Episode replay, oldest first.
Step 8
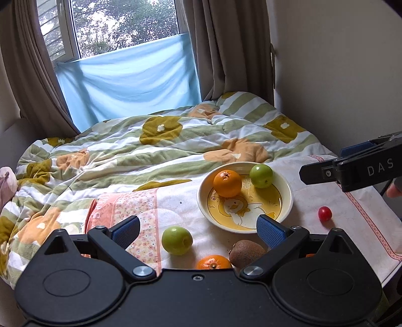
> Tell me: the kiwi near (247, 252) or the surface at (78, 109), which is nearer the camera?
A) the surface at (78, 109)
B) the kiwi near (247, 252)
B
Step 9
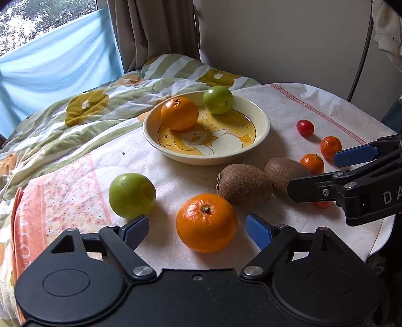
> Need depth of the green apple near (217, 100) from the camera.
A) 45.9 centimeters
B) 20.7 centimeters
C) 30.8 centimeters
C
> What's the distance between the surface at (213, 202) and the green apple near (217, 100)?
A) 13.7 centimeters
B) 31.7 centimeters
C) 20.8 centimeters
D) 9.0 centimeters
C
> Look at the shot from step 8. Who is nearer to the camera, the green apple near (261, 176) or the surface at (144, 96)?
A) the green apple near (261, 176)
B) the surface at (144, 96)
A
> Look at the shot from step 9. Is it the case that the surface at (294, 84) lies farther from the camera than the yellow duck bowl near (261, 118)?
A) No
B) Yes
B
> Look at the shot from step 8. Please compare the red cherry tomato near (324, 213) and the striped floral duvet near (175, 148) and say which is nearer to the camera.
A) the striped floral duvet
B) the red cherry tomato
B
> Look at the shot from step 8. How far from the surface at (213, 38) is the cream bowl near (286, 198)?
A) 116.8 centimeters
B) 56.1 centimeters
A
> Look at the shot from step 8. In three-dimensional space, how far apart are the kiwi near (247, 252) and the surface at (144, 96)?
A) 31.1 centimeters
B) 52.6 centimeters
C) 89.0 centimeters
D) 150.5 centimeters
D
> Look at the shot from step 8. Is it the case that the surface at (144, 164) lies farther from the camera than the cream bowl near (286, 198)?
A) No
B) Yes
B
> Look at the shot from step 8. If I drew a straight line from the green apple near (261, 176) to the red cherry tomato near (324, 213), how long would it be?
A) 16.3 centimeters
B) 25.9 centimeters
A
